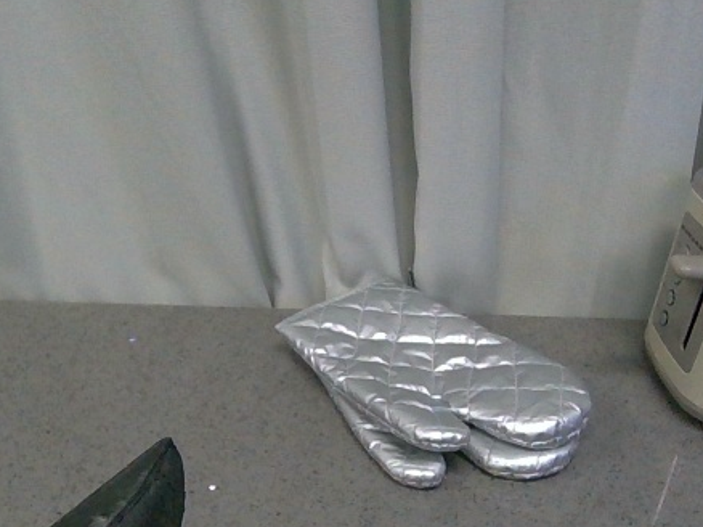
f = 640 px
Determine the length of the silver oven mitt @ [410, 367].
Options: 279 mm | 656 mm | 428 mm | 1005 mm

279 mm

How far off is the silver oven mitt @ [410, 367] from whoever took this picture?
Options: 550 mm | 282 mm

550 mm

